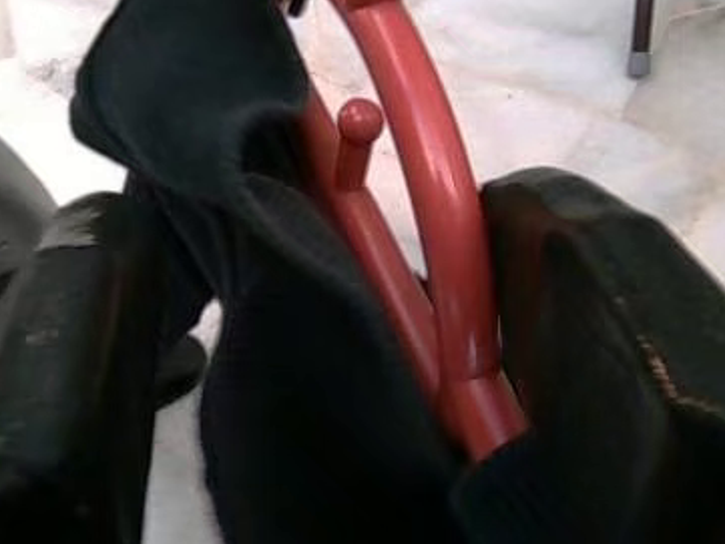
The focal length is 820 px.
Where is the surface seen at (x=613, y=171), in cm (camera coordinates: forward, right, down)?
(95.1, 28.5, -11.6)

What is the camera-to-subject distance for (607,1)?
104.8cm

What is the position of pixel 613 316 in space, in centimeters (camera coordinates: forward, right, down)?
(6.9, 2.1, 0.4)

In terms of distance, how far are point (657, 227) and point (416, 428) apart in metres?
0.035

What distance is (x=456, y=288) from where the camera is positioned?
0.093 metres

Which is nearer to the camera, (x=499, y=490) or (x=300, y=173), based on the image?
(x=499, y=490)

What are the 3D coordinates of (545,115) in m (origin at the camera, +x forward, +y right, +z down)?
(0.980, 0.216, -0.188)

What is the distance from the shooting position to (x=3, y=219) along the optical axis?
0.415 meters

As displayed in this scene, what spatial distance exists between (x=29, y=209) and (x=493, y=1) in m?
0.768

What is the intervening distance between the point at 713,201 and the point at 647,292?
944 millimetres

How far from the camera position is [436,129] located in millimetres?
95

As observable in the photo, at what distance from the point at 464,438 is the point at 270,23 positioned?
0.065 m

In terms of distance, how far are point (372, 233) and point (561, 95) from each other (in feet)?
3.065

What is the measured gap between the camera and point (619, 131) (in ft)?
3.185

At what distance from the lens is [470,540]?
3.54 inches

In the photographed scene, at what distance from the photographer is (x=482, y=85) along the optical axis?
99.7 centimetres

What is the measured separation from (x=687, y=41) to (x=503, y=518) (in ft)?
3.460

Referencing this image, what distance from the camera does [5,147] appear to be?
1.402 ft

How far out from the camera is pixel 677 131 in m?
0.970
